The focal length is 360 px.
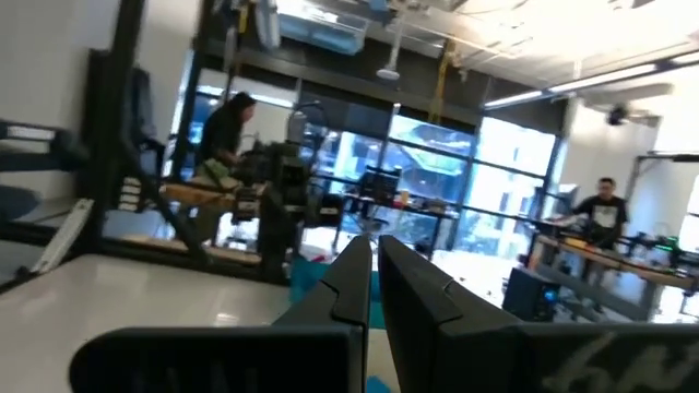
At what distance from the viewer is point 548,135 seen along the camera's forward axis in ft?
16.105

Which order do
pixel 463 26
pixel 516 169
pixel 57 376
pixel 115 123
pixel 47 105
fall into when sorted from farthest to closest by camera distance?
pixel 516 169 > pixel 463 26 > pixel 47 105 > pixel 115 123 > pixel 57 376

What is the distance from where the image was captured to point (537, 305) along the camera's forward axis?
312.5cm

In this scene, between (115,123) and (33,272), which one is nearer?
(33,272)

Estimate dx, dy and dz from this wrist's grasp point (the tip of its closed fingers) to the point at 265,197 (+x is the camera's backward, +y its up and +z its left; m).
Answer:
(-0.477, 0.014, 0.143)

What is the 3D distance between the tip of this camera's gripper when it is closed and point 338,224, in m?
0.535

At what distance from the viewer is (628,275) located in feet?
9.408

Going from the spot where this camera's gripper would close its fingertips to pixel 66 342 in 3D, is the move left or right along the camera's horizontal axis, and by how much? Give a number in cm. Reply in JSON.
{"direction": "left", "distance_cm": 33.6}

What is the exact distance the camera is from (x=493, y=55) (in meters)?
4.158

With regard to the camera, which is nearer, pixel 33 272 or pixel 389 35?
pixel 33 272

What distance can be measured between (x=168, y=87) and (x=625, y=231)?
4514 mm

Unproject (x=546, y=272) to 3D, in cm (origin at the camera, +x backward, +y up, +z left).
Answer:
(-337.1, -74.4, -190.3)

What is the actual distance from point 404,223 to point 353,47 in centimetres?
220.1

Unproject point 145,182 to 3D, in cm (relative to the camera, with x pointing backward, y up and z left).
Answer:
(-67.6, 2.2, 38.3)

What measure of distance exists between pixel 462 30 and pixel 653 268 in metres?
2.797

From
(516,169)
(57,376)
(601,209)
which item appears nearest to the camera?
(57,376)

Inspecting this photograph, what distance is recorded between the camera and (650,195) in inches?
142.23

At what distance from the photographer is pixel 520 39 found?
3763 mm

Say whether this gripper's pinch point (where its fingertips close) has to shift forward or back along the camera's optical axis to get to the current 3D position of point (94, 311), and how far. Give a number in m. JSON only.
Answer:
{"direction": "forward", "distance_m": 0.377}

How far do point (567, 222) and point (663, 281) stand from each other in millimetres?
1085

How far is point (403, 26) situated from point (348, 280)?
166.25 inches

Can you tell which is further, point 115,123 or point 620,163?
point 620,163

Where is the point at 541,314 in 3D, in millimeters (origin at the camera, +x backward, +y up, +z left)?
(-3149, -1075, -1731)

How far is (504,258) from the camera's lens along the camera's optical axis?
16.227 feet

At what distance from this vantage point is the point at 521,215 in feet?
16.135

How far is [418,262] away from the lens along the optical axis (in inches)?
3.40

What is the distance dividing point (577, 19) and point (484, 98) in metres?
1.537
